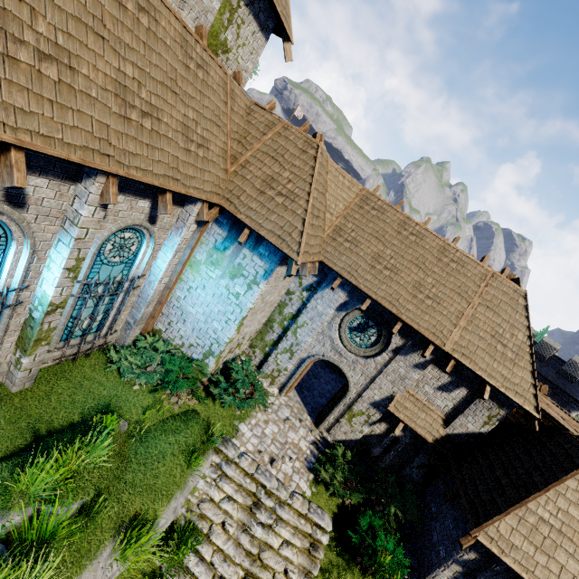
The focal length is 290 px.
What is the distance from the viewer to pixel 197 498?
8422 mm

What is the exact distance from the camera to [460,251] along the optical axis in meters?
11.2

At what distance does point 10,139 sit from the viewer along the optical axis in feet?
12.5

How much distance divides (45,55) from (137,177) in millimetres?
2010

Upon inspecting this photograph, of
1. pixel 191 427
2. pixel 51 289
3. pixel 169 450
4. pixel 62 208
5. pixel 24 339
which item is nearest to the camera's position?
pixel 62 208

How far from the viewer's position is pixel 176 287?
10.1m

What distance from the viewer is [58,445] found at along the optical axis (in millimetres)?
6164

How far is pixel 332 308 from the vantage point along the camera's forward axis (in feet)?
37.2

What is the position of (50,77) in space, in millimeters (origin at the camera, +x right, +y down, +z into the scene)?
(-3500, -3103, 4234)

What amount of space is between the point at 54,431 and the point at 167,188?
620cm

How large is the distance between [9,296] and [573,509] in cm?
1451

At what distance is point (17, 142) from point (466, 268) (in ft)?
41.5

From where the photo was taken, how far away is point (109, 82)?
510cm

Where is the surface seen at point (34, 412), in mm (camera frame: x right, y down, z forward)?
(-5965, 2893, 6781)

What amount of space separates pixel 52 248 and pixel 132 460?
5350 mm

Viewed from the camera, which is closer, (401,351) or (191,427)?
(191,427)

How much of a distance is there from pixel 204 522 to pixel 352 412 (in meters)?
6.23

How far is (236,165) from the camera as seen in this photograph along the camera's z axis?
9.07 meters

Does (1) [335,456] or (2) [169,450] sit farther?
(1) [335,456]

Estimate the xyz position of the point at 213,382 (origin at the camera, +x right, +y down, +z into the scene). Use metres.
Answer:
(-2.88, 3.54, 11.05)

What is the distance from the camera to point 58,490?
5305 millimetres

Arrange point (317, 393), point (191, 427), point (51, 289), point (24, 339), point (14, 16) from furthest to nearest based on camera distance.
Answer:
point (317, 393) → point (191, 427) → point (24, 339) → point (51, 289) → point (14, 16)

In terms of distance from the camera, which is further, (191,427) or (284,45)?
(284,45)
